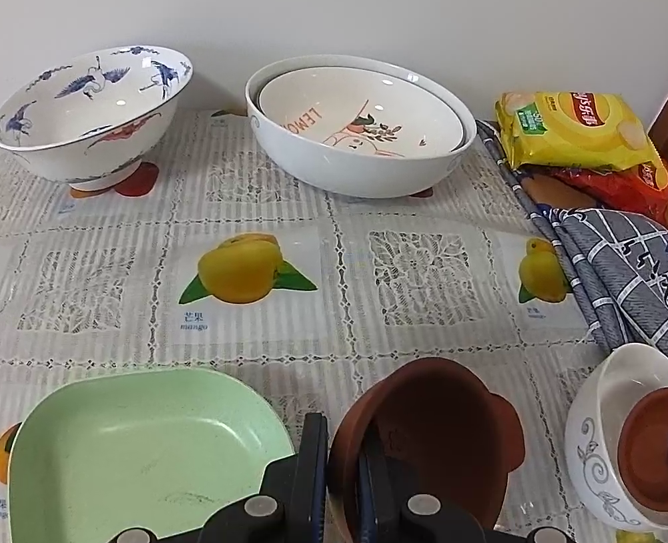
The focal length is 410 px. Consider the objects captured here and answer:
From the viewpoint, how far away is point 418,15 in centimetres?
37.4

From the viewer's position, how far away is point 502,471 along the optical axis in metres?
0.110

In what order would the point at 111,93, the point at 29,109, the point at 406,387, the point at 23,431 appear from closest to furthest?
the point at 406,387 < the point at 23,431 < the point at 29,109 < the point at 111,93

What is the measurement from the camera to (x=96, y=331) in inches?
8.91

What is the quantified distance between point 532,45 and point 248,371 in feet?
1.573

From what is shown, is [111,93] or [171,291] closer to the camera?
[171,291]

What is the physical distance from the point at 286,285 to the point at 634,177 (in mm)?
413

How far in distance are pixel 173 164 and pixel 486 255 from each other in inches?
10.99

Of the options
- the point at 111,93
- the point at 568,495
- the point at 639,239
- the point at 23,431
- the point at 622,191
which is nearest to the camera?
the point at 23,431

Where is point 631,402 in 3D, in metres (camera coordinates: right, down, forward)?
(0.204, 0.083, 0.216)

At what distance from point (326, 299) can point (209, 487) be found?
140mm

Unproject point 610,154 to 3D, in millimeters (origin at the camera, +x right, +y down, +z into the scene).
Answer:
(286, -132, 348)

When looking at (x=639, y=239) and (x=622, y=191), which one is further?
(x=622, y=191)

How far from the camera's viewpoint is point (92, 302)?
0.239 metres

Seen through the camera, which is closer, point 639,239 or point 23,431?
point 23,431

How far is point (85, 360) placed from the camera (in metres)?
0.214

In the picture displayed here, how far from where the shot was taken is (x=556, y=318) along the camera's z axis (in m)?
0.293

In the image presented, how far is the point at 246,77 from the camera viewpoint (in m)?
0.401

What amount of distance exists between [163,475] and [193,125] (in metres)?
0.335

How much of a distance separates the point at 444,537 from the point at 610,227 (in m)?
0.364

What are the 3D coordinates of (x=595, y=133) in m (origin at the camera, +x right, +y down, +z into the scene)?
(0.271, -0.154, 0.352)

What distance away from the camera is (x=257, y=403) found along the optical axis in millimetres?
173

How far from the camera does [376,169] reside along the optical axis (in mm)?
280
